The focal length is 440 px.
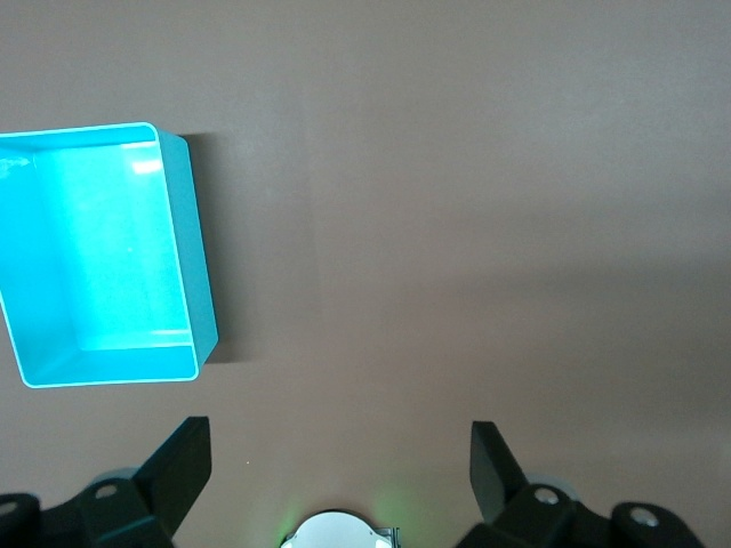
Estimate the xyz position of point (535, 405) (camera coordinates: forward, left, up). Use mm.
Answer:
(678, -255, -195)

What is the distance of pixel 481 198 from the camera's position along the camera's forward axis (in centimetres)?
60.5

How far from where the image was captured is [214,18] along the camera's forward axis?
1.839ft

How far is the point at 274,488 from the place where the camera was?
728 mm

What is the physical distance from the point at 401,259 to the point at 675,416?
1.607 feet

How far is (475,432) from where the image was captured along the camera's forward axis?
0.14m

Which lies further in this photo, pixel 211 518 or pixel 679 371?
pixel 211 518

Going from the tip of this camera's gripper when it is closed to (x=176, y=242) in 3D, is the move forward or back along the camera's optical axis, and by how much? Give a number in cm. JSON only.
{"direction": "forward", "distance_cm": 38.0}

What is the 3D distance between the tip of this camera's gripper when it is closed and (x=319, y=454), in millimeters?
593

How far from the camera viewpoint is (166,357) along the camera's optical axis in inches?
25.21

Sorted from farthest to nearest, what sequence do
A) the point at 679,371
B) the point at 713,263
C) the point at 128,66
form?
the point at 679,371, the point at 713,263, the point at 128,66

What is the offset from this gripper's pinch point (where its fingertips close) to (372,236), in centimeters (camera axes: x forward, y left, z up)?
(45.8, -1.6, 12.1)

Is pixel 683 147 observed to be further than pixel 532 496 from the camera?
Yes

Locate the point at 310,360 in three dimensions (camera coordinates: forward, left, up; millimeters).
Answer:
(671, 89, -123)

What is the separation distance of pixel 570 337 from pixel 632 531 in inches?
23.95

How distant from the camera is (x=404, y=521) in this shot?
0.73m

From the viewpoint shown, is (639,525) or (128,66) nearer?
(639,525)

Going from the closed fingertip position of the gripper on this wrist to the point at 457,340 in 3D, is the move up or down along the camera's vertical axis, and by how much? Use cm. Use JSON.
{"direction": "down", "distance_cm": 2.9}

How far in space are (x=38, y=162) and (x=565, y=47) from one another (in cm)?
72.5

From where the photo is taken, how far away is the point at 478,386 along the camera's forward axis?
2.207ft

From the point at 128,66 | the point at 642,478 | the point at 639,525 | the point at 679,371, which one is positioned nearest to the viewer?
the point at 639,525

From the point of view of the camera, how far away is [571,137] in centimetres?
58.2

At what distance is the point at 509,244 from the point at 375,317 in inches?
8.58

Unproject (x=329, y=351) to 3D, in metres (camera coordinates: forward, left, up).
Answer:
(0.666, 0.059, -0.108)

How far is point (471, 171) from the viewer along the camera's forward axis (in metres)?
0.60

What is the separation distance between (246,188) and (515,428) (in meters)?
0.54

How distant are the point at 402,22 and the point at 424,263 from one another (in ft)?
1.03
